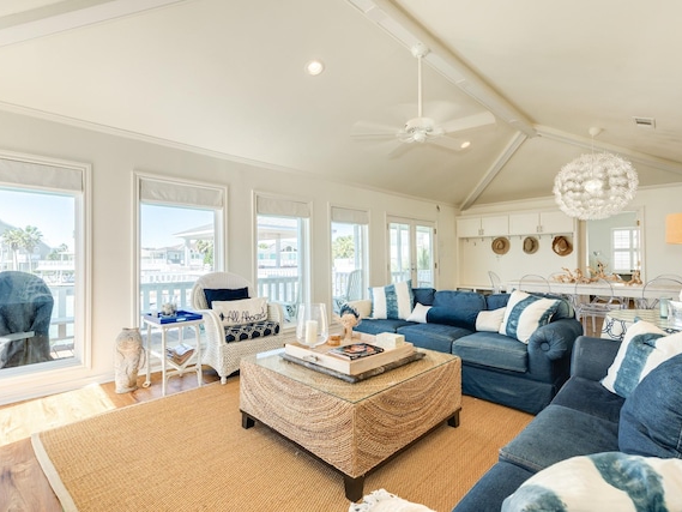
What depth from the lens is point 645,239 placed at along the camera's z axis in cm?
597

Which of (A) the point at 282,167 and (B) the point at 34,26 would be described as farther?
(A) the point at 282,167

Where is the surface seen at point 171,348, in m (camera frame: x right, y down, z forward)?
(-1.59, 0.87, 3.46)

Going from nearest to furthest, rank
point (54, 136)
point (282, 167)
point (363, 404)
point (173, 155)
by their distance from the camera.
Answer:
1. point (363, 404)
2. point (54, 136)
3. point (173, 155)
4. point (282, 167)

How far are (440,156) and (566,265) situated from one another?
11.8ft

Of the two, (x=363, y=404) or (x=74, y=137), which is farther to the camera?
(x=74, y=137)

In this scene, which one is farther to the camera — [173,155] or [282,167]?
[282,167]

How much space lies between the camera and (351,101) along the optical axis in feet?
12.8

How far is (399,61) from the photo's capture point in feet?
11.4

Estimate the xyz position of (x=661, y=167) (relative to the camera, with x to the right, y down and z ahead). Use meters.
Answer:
(4.72, -1.31, 5.20)

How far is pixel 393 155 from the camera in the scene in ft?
17.2

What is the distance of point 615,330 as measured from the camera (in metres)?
2.52

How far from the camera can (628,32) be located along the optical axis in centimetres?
240

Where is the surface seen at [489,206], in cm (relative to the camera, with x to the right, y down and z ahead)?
(329, -109, 791)

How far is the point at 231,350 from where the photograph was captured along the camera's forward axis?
11.0ft

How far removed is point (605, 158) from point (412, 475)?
396cm

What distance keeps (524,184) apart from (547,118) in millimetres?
2342

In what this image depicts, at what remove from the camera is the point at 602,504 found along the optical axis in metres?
0.55

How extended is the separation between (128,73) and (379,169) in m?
3.44

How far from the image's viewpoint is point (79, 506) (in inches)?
68.0

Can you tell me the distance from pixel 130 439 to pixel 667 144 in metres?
6.37

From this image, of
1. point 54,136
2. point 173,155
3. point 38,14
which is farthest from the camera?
point 173,155

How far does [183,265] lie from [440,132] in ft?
9.96
